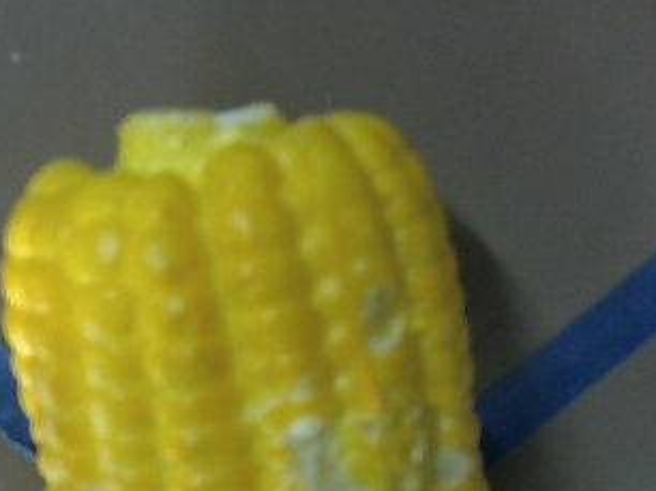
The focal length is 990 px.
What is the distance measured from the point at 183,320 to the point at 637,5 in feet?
0.273

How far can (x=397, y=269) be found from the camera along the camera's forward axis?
100mm

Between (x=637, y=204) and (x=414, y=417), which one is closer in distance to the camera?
(x=414, y=417)

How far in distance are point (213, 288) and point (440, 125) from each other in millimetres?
57

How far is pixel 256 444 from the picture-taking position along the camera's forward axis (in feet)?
0.315

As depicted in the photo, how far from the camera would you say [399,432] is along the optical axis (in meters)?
0.100

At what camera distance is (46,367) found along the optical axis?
0.101m

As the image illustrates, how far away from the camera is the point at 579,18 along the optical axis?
14.2 cm

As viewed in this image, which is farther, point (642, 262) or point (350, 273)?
point (642, 262)

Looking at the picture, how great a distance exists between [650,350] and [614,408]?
0.010 metres

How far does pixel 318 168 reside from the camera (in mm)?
99

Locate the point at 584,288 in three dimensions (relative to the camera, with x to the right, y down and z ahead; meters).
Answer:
(0.037, 0.006, 0.149)

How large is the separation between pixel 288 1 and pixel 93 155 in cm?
3.3

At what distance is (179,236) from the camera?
0.313ft

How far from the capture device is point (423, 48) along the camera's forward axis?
14.0 cm

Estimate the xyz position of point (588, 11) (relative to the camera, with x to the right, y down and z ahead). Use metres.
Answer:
(0.035, -0.031, 0.142)

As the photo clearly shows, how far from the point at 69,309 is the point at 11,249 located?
0.037 ft

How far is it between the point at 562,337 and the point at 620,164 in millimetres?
26

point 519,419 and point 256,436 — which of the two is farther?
point 519,419

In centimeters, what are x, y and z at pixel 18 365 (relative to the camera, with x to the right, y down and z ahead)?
(-3.4, 1.3, 10.7)

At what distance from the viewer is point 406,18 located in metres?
0.139
